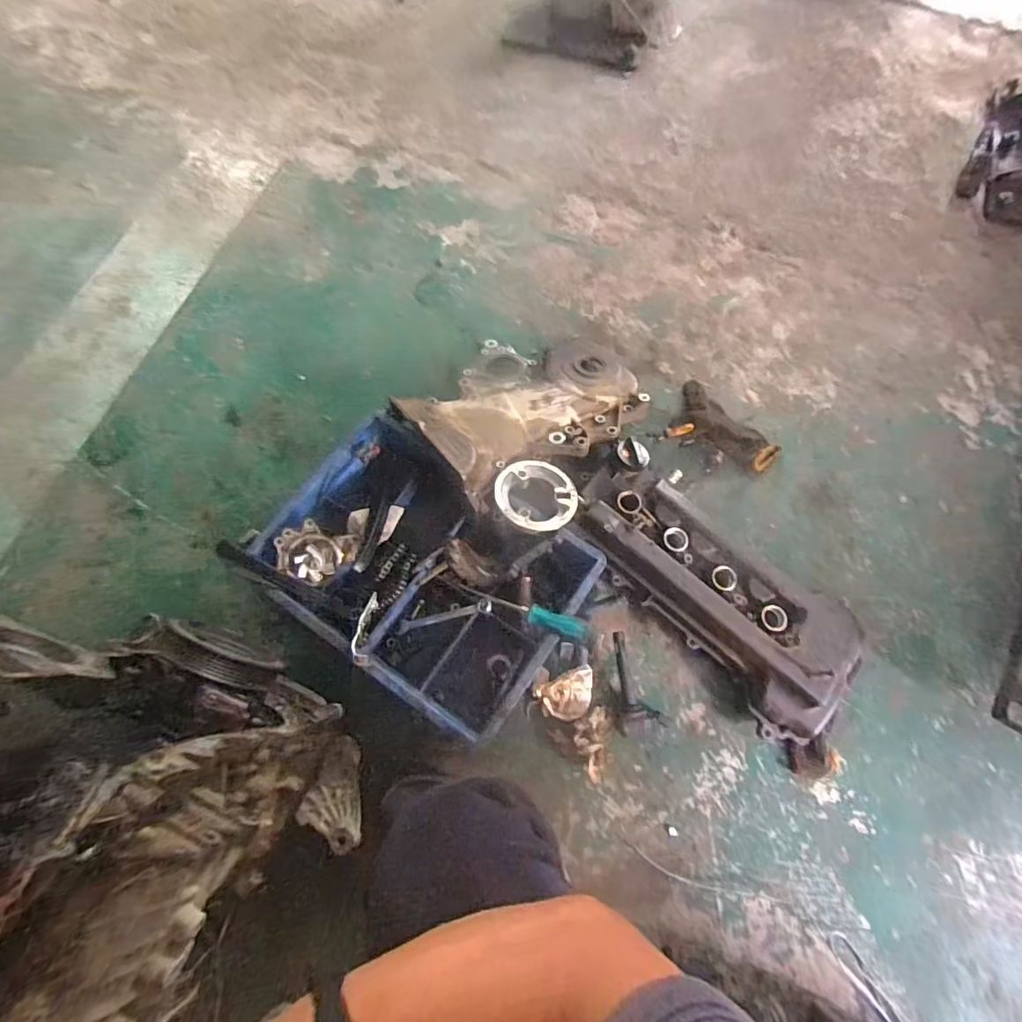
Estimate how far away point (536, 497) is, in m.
0.74
